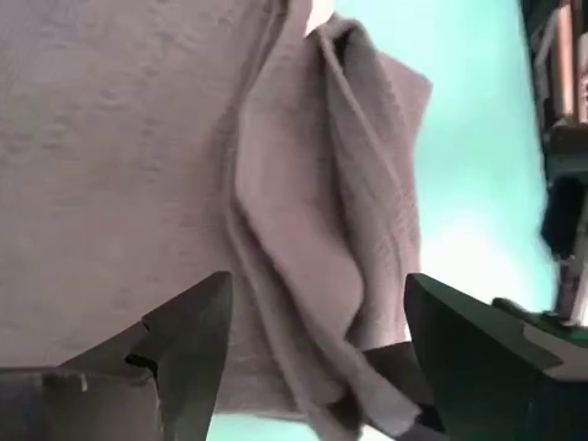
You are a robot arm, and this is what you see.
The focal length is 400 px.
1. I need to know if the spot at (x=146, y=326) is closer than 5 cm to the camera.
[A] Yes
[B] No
B
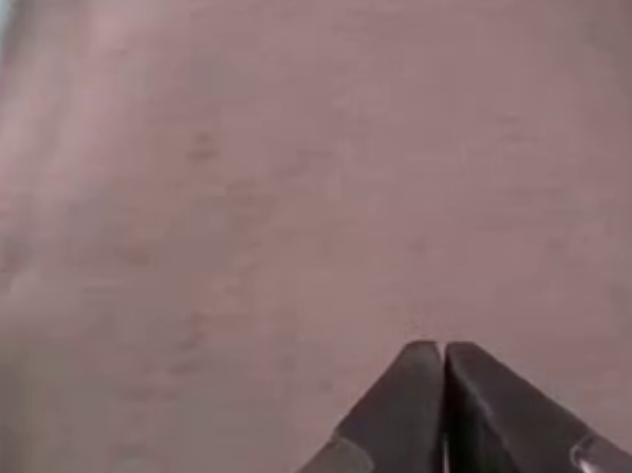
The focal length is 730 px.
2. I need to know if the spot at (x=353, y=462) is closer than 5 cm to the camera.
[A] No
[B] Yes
A
